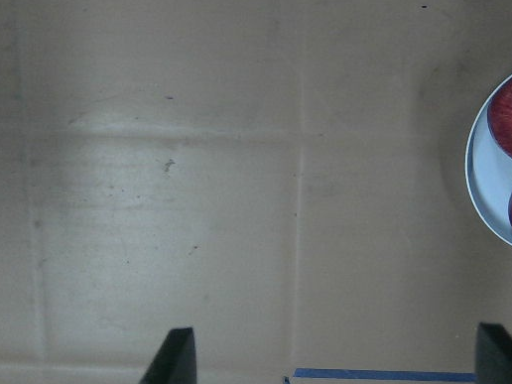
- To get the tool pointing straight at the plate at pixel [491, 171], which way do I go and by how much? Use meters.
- Right 0.158 meters and up 0.032 meters.
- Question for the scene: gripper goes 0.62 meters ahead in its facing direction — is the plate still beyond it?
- No.
